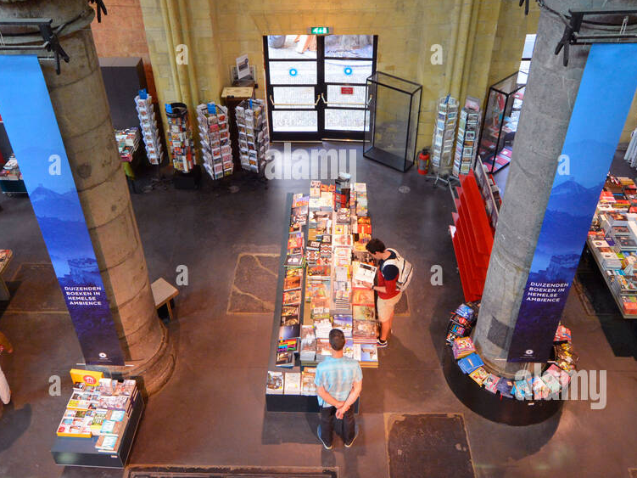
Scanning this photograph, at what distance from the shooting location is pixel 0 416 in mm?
8831

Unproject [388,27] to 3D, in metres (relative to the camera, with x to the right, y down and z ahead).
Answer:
(1.51, -4.61, 13.00)

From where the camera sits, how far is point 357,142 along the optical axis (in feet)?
49.4

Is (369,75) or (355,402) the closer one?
(355,402)

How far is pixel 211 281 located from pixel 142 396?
2.65 metres

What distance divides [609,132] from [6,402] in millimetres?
8764

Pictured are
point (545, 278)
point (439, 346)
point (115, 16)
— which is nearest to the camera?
point (545, 278)

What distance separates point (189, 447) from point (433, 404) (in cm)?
347

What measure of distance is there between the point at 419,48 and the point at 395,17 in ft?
2.78

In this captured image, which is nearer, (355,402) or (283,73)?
(355,402)

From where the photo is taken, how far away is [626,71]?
6.10 metres

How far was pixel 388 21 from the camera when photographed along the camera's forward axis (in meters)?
12.9

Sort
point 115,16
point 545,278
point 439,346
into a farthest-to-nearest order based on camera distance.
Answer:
point 115,16, point 439,346, point 545,278

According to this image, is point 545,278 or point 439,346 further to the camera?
point 439,346

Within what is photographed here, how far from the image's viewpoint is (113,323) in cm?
835

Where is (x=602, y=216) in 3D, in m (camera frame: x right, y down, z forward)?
(5.03, -0.40, 10.81)

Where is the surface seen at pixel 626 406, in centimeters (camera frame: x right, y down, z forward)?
(442, 238, 893)

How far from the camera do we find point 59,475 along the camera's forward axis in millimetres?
8114

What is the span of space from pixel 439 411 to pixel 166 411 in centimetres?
391

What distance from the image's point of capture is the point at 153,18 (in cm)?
1214

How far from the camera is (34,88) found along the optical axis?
6379 millimetres

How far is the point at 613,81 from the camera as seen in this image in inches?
243

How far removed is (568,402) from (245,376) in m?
4.76
